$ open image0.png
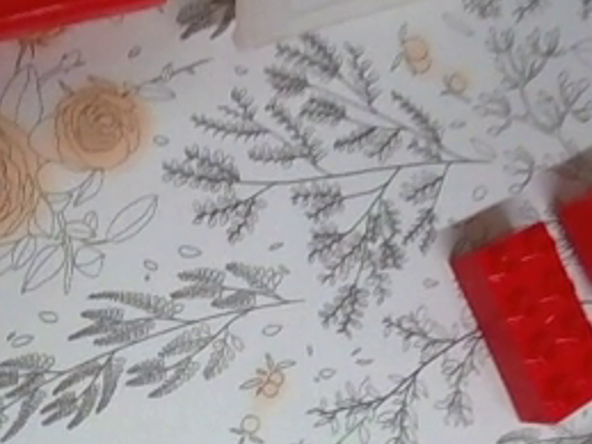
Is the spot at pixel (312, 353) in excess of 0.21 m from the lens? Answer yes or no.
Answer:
yes
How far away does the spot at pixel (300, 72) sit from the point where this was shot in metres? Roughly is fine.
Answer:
Close to 0.31 m.
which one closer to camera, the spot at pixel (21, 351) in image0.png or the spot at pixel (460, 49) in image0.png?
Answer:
I'd say the spot at pixel (21, 351) in image0.png.
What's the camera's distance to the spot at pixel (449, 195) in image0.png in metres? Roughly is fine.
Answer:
Depth: 0.32 m.
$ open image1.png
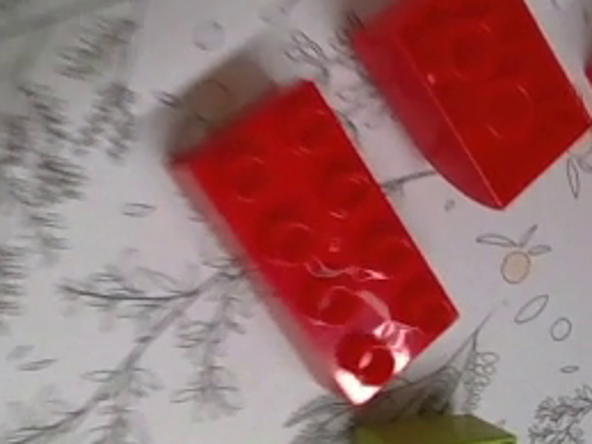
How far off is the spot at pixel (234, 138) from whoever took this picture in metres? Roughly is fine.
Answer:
About 0.17 m from the camera.
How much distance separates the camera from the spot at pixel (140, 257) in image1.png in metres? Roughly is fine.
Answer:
I'd estimate 0.19 m.
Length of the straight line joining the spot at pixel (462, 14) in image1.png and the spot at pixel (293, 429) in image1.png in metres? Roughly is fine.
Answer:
Roughly 0.10 m.
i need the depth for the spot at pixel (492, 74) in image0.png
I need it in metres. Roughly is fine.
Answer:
Its depth is about 0.34 m.
